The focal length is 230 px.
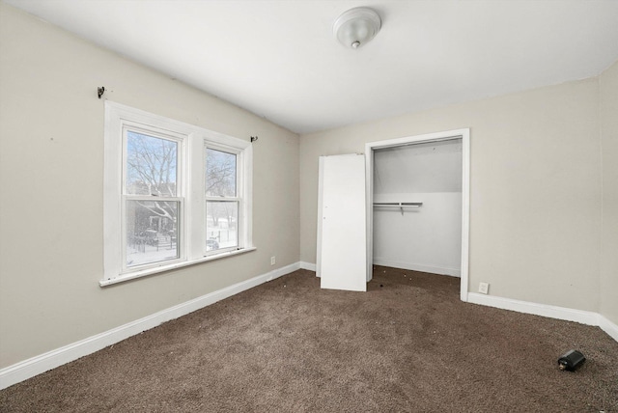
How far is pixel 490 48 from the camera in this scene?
5.99 feet

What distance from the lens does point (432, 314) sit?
7.98ft

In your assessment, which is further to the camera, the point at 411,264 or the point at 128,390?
the point at 411,264

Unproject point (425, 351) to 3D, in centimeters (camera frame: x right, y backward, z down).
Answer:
(89, -180, 112)

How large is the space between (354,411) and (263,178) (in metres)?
2.72

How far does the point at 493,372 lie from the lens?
157 centimetres

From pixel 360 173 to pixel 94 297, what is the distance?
10.1 feet

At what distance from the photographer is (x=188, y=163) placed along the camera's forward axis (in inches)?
96.7

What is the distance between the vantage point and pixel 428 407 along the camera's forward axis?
1301 mm

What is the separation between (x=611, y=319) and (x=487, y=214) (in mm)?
1236

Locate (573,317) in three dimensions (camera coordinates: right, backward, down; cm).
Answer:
(253, -225, 107)

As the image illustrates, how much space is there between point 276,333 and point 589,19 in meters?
3.20

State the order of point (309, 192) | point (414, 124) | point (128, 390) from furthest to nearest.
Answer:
point (309, 192) > point (414, 124) > point (128, 390)

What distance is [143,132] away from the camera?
7.05 ft

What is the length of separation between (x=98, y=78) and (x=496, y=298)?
14.1 ft

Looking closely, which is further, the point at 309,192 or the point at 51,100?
the point at 309,192

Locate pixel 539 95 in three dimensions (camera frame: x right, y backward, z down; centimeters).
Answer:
(235, -239, -114)

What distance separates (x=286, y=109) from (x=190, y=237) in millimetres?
1923

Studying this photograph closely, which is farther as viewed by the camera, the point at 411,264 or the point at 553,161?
the point at 411,264

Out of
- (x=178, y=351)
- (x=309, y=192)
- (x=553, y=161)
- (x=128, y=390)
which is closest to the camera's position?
(x=128, y=390)

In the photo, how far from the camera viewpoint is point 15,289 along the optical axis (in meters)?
1.48

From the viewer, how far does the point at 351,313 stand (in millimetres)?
2465

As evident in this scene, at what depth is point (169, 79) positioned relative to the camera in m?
2.26
